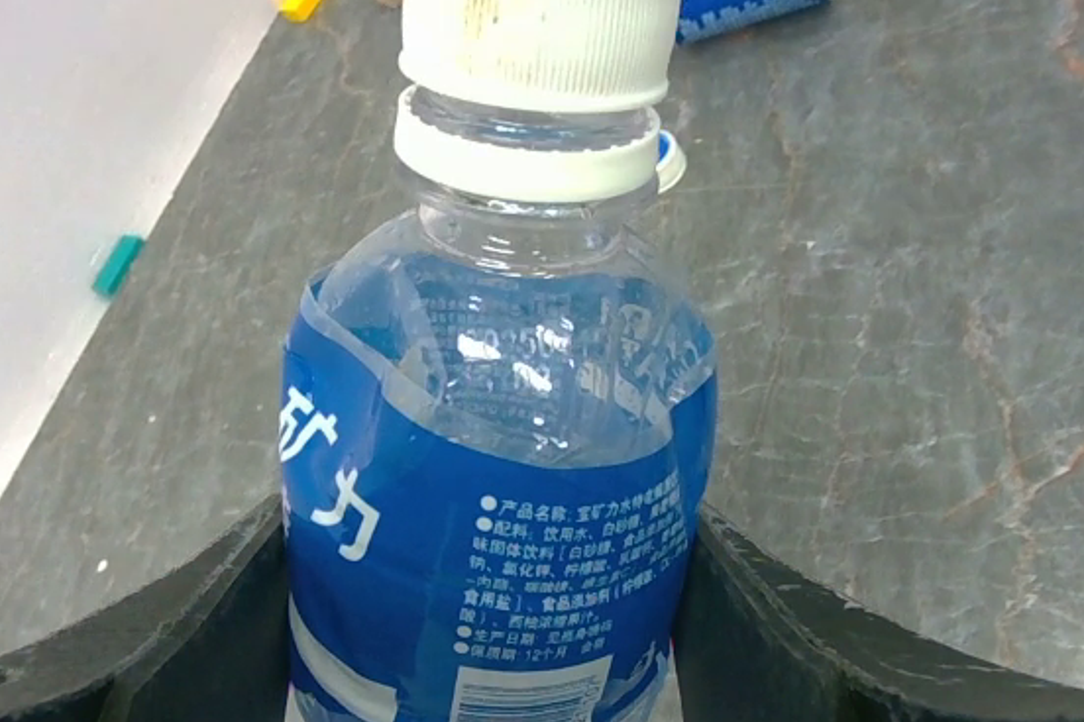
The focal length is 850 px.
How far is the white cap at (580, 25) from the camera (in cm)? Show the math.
Physical span ≈ 2.8 cm
Edges: (403, 25), (676, 25)
Span in pixels = 676 - 403 = 273 px
Distance from the camera = focal length · physical span / span in pixels = 850 · 2.8 / 273 = 8.7 cm
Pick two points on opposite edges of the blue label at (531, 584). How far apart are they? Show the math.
Physical span ≈ 5.5 cm
Edges: (287, 532), (672, 615)
Span in pixels = √((672 - 287)² + (615 - 532)²) = 394 px
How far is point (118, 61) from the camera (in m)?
0.650
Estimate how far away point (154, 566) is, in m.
0.482
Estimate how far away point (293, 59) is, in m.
0.669
